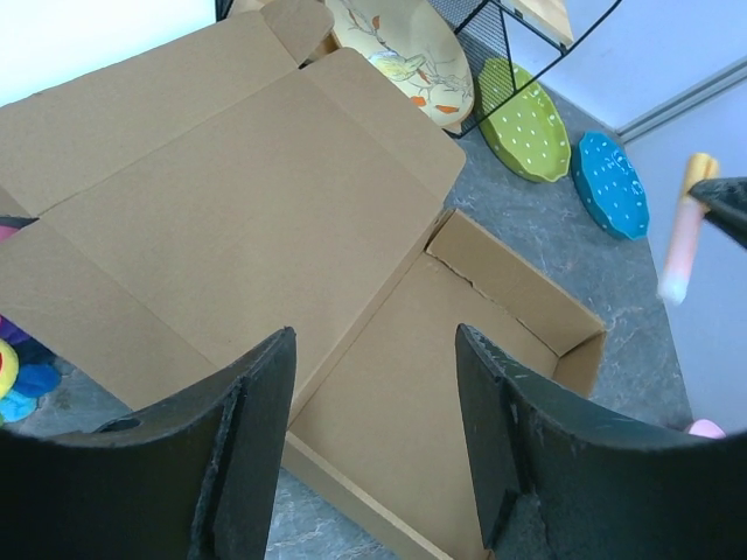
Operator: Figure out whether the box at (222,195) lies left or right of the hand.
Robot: left
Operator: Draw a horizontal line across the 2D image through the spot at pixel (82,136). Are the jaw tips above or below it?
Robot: below
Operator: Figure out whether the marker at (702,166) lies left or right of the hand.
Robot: right
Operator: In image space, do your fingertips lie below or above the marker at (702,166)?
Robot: below
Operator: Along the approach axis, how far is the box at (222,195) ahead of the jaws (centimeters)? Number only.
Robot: 17
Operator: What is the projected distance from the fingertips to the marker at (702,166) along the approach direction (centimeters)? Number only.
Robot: 20
